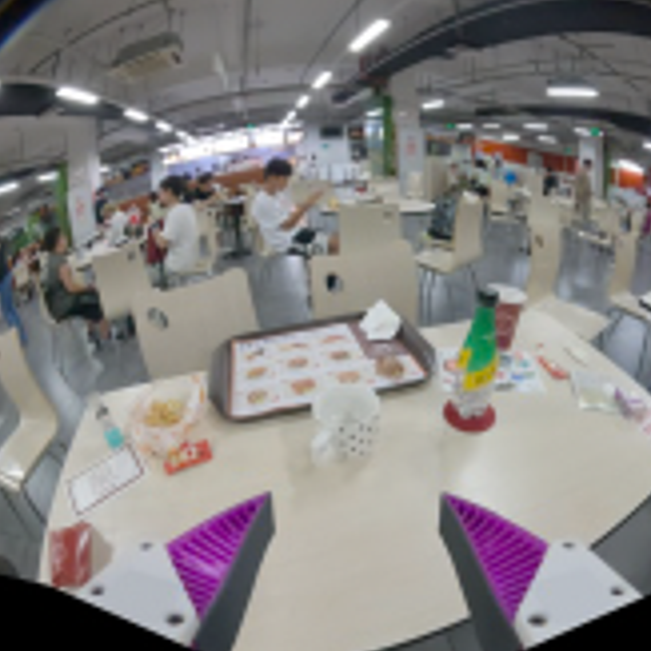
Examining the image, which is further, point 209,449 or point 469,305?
point 469,305

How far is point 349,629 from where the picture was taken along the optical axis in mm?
252

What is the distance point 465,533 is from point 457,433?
435 millimetres

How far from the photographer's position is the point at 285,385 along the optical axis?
63.1 cm

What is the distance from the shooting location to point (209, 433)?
1.788 feet

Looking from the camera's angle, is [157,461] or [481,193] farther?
[481,193]

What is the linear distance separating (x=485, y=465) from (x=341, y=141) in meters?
7.998

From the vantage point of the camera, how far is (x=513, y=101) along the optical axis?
5.673 metres

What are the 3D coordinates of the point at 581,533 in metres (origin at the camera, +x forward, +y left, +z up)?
(0.291, -0.322, -0.256)

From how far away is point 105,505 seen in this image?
1.334 feet

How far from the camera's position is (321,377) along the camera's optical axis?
63.9 cm

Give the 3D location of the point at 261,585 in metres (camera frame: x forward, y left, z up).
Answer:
(0.307, 0.081, -0.286)

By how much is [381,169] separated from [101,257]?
6062 mm

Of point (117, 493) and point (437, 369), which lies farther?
point (437, 369)

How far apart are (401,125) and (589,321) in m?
6.057

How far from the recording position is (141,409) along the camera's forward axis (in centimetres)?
52.7

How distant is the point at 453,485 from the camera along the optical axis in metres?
0.407
